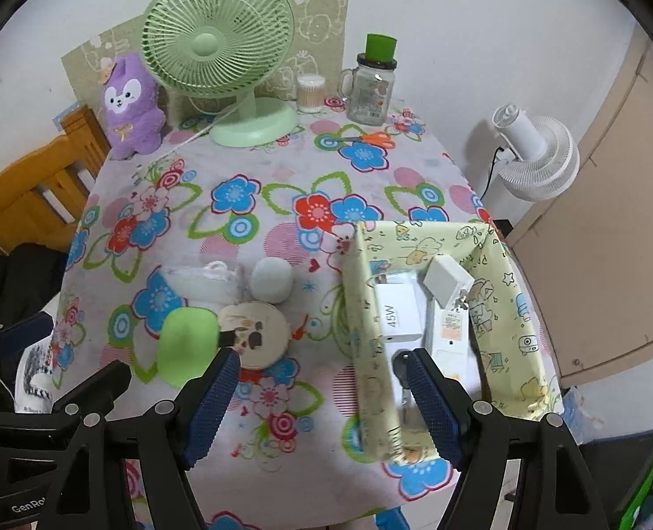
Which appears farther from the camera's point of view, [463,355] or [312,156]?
[312,156]

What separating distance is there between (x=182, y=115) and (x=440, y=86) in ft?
2.076

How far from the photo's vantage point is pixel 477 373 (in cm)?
25.5

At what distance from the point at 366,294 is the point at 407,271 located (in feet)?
0.374

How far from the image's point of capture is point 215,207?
361 millimetres

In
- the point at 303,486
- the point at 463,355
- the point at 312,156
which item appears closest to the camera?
the point at 303,486

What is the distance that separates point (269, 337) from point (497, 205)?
128.7cm

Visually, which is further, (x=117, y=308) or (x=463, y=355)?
(x=117, y=308)

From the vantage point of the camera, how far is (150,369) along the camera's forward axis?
24.5 cm

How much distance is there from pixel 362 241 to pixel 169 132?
0.518m

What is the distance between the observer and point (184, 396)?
0.075m

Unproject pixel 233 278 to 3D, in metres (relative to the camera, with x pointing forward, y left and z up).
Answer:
(0.268, 0.095, -0.013)

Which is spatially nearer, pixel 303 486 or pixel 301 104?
pixel 303 486

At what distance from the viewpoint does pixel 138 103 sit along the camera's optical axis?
34.7 cm

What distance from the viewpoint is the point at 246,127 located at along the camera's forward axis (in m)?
0.432

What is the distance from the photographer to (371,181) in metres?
0.400

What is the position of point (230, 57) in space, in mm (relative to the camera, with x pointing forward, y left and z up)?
(256, 119, 268)

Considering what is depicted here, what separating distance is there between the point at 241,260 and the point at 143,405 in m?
0.212

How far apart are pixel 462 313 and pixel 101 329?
17.56 inches

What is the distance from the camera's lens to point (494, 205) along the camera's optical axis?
1.114m

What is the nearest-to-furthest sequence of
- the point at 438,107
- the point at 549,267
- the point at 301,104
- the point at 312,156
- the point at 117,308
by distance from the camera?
the point at 117,308
the point at 312,156
the point at 301,104
the point at 438,107
the point at 549,267

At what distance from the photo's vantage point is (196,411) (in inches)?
2.71

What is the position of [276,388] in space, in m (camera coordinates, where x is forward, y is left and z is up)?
(0.250, 0.050, -0.124)
